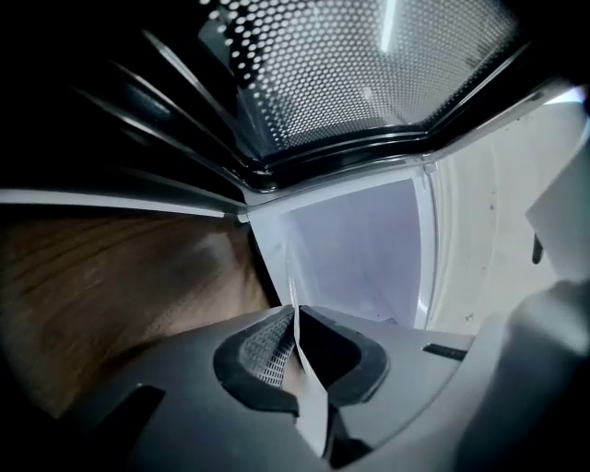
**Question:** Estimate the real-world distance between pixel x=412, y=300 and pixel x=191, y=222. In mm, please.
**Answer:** 322mm.

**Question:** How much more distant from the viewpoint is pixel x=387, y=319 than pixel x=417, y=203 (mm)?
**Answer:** 110mm.

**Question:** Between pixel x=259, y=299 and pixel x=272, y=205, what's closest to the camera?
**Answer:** Pixel x=272, y=205.

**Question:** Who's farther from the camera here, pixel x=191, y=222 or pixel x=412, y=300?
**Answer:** Pixel x=412, y=300.

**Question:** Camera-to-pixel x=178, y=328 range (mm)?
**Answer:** 59mm.

